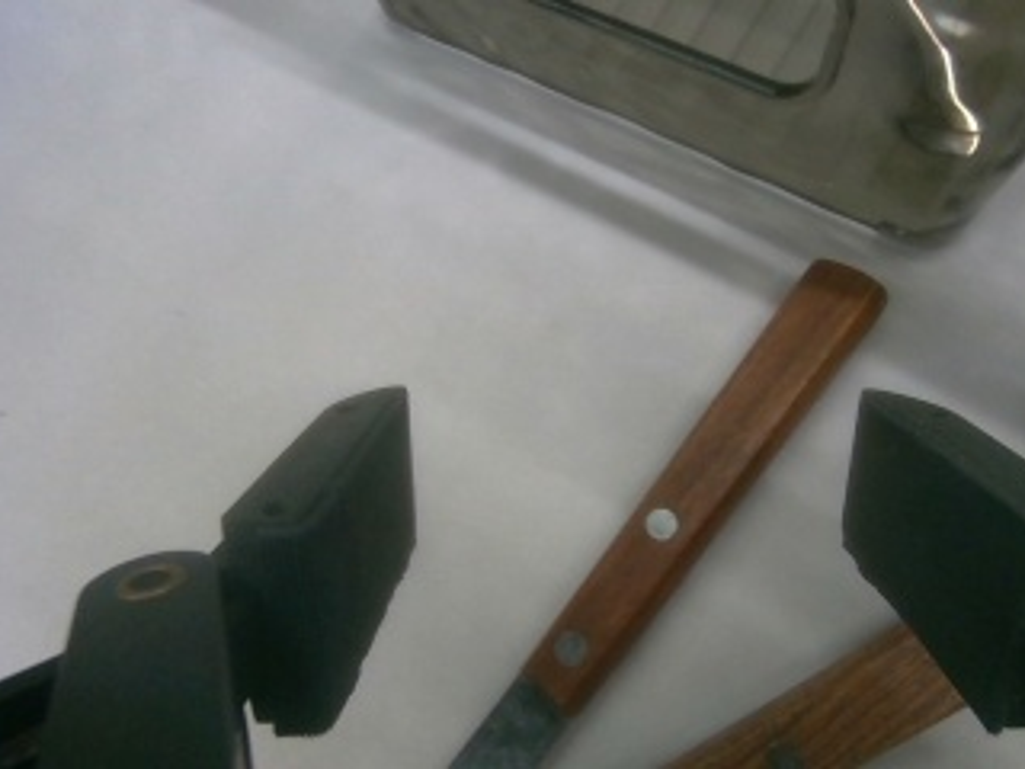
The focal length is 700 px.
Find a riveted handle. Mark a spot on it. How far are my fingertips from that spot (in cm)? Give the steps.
Where the fingertips would meet: pixel (621, 425), depth ≈ 11.2 cm
Riveted handle: pixel (722, 434), depth ≈ 12.8 cm
Ahead = object depth − fingertip depth = 12.8 − 11.2 = 1.6 cm
Right of the fingertips ≈ 2.0 cm
Down from the fingertips ≈ 0.3 cm
Straight-line distance = √(ahead² + right² + down²) = √(1.6² + 2.0² + 0.3²) = 2.6 cm
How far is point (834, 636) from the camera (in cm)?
12.8
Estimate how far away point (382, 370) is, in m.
0.15
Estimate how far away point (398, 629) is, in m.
0.14
